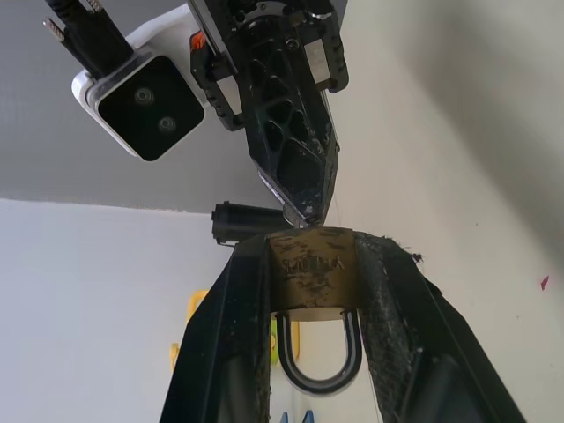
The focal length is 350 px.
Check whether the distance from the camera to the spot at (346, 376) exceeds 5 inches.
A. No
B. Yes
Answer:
A. No
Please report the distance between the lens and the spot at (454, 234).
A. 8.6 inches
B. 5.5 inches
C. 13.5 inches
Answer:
A. 8.6 inches
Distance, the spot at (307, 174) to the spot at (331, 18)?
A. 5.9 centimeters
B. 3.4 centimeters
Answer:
A. 5.9 centimeters
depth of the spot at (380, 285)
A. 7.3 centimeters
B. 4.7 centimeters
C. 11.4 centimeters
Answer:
A. 7.3 centimeters
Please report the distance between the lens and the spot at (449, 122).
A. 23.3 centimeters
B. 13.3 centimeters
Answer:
A. 23.3 centimeters
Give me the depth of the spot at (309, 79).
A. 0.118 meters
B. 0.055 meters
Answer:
A. 0.118 meters
